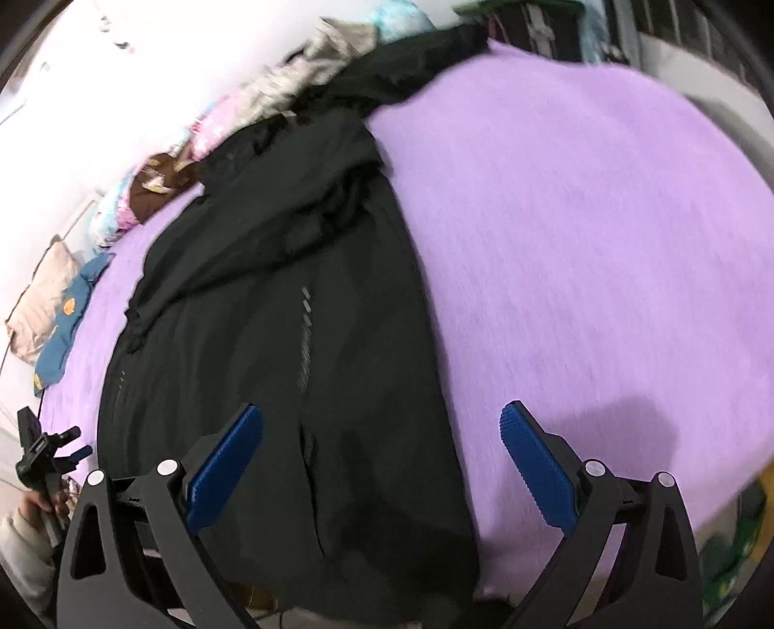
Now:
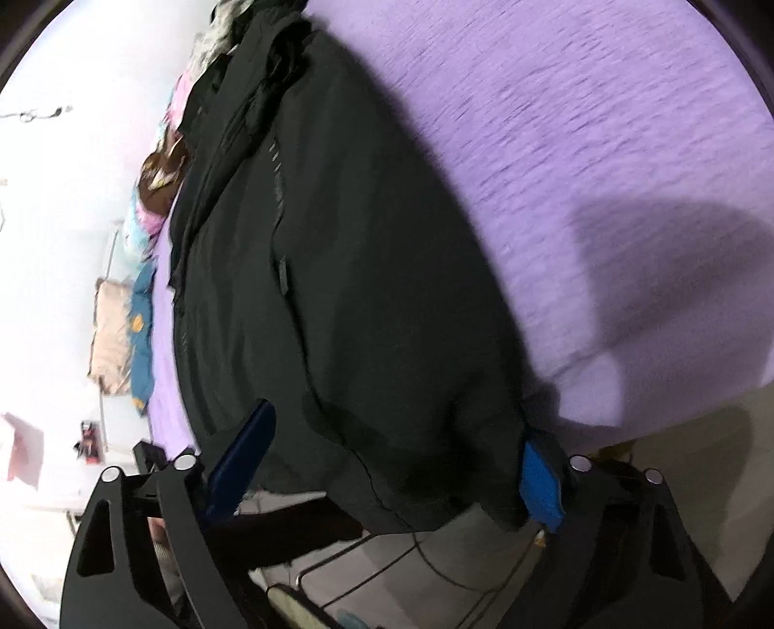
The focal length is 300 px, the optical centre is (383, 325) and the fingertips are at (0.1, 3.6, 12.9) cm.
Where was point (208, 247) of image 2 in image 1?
[199, 334]
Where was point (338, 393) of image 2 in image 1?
[331, 533]
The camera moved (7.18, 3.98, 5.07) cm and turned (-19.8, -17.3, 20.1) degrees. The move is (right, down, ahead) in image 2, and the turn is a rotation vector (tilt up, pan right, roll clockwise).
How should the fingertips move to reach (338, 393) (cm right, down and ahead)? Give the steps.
Same point in image 1: (331, 533)
Lens distortion: large, but it mostly cancels out here
Corrected for the turn = (331, 533) rotated by (19.8, 17.3, -20.1) degrees = (471, 399)
Shift in x = 471 - 338 = 133 px
Pixels from centre = 471 - 383 = 88 px
Depth = (focal length × move right - pixels from centre × move ahead) / shift = (300 × 7.18 - 88 × 5.07) / 133 = (2154 - 446.16) / 133 = 1707.84 / 133 = 12.8 cm
Right of the camera = (x - centre x) × depth / focal length = (338 - 383) × 12.8 / 300 = -1.9 cm
Down from the camera = (y - centre y) × depth / focal length = (393 - 325) × 12.8 / 300 = 2.9 cm
From the fingertips = (right, down, depth) - fingertips = (-1.9, 2.9, 12.8) - (0.1, 3.6, 12.9) = (-2.0, -0.7, -0.1) cm
Between the fingers? maybe
